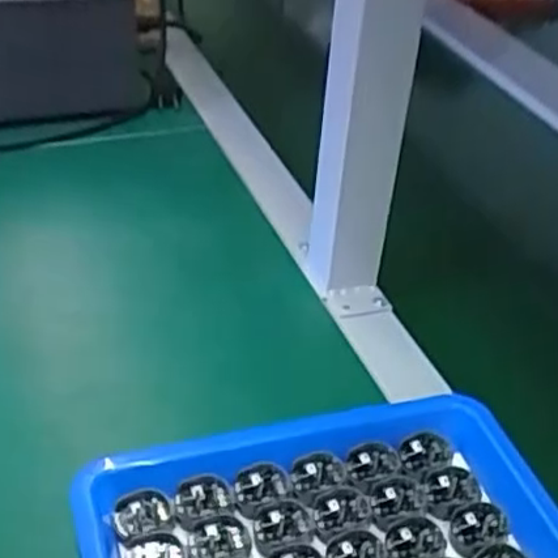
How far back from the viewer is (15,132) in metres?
0.737

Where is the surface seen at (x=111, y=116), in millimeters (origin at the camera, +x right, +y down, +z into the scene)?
(-145, -135, 756)

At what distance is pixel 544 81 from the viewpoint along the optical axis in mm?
1126

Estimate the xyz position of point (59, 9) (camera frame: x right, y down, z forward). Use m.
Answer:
(-0.175, -0.209, 0.714)

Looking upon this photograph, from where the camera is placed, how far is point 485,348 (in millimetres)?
1986

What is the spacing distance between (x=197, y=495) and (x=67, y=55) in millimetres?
479

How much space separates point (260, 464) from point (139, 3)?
23.62 inches

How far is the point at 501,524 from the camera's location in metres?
0.370

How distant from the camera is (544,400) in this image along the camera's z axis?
6.655 feet

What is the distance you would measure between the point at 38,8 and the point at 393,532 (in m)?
0.535

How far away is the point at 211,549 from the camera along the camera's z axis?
1.167ft

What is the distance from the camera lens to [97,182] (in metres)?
0.684

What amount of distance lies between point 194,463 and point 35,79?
0.463 meters

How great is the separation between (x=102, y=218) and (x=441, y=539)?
0.389m

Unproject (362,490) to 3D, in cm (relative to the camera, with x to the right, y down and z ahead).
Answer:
(4.1, 10.5, 38.7)

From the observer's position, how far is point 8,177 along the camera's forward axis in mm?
688

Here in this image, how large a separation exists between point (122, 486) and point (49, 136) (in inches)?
17.47

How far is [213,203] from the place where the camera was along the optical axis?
0.637 m
